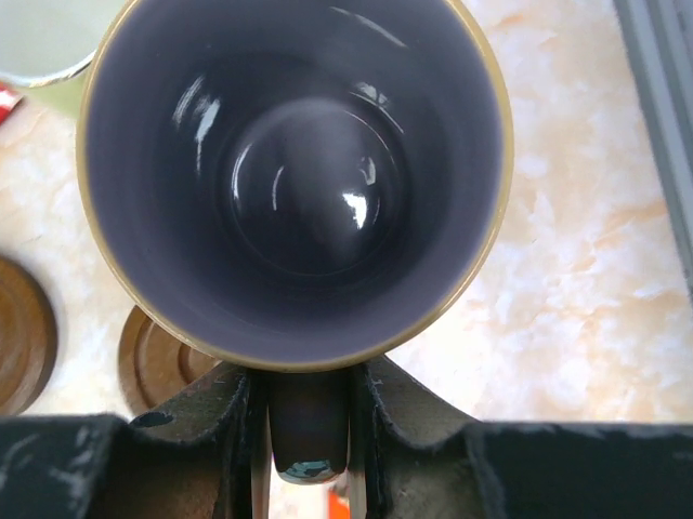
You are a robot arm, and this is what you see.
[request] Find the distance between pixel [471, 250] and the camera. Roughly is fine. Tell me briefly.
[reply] Roughly 9 cm from the viewpoint.
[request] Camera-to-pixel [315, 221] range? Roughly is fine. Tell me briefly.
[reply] 13 cm from the camera.
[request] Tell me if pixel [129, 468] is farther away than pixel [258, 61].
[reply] no
